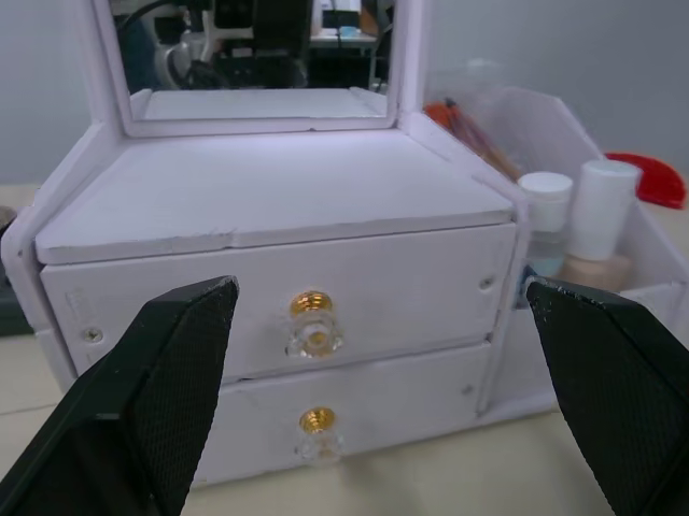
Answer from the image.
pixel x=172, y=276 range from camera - 12.8 centimeters.
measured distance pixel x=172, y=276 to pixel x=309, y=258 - 4.2 centimeters.
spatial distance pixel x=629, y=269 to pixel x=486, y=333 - 9.9 centimeters.
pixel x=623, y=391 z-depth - 6.7 centimeters.
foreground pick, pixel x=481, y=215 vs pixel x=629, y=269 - Pixel x=481, y=215.
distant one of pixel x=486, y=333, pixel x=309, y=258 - Pixel x=486, y=333.
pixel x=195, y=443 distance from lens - 7.5 centimeters.
